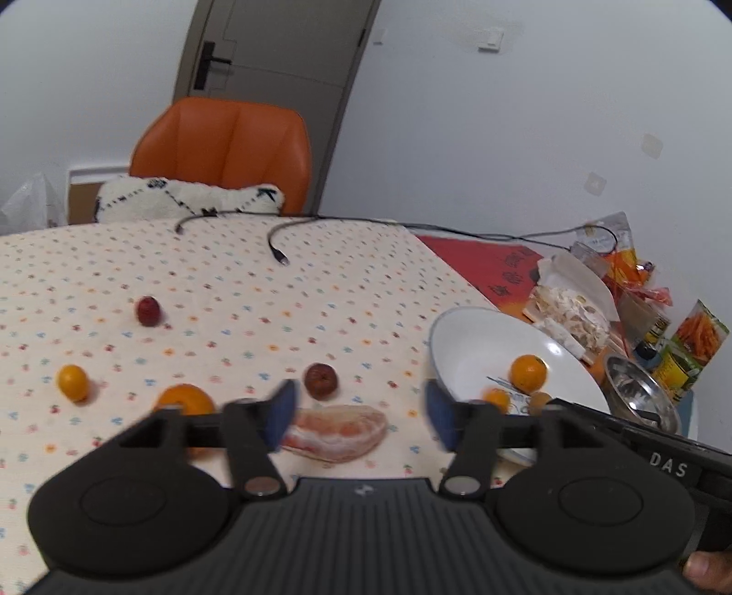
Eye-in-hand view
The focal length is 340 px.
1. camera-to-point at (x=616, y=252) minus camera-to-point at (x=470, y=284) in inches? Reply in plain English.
Relative to the point at (x=470, y=284), the point at (x=616, y=252) is further back by 5 inches.
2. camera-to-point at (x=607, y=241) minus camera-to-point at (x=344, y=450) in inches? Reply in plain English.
Relative to the point at (x=344, y=450), the point at (x=607, y=241) is further back by 17 inches.
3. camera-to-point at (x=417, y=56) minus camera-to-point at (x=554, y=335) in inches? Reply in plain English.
Relative to the point at (x=554, y=335), the point at (x=417, y=56) is further back by 30 inches.
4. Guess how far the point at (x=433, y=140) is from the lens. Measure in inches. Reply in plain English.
Relative to the camera, the point at (x=433, y=140) sits at a depth of 45 inches.
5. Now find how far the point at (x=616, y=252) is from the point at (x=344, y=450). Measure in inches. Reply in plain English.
The point at (x=344, y=450) and the point at (x=616, y=252) are 30 inches apart.
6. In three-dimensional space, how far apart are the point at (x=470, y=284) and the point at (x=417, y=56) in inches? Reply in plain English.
The distance from the point at (x=470, y=284) to the point at (x=417, y=56) is 48 inches.
